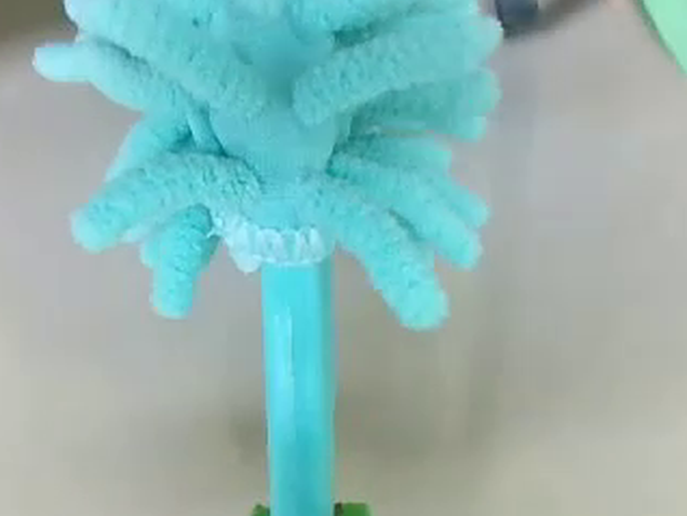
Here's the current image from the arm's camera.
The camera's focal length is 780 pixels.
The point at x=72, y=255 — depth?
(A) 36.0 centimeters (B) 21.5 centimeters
B
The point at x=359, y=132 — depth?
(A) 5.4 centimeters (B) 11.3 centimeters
B
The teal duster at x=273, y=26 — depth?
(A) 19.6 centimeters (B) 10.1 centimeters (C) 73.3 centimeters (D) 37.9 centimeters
B
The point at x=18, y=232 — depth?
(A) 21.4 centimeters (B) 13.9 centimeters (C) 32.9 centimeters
A
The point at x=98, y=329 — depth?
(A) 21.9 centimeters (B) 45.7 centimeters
A
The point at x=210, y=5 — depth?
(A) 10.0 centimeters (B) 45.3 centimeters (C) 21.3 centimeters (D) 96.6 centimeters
A
